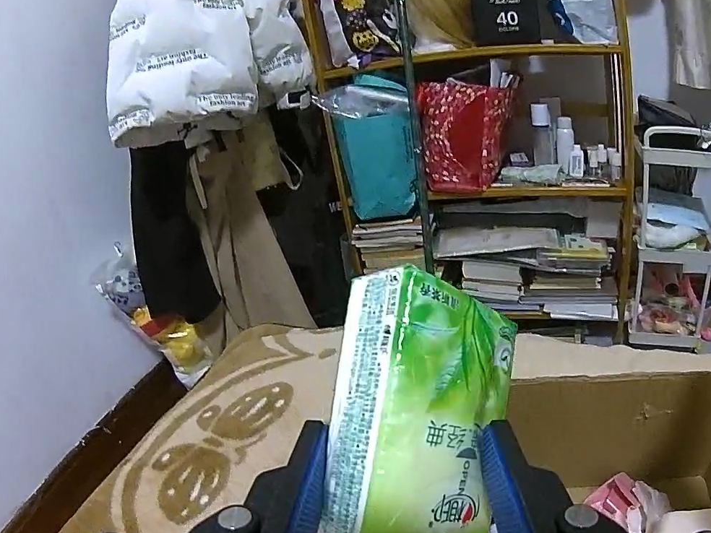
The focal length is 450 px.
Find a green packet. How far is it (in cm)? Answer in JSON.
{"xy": [427, 357], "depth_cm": 10.9}
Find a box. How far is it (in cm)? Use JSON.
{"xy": [503, 1], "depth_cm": 74.5}
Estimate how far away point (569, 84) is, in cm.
101.1
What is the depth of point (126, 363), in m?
1.063
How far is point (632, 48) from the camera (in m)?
0.904
